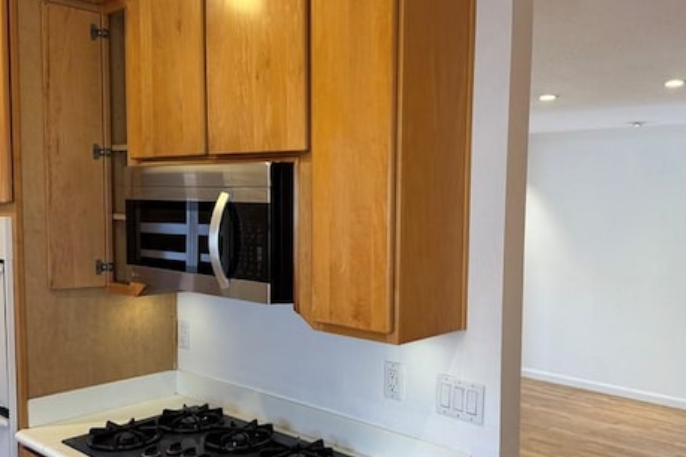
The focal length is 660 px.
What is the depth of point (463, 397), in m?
1.886
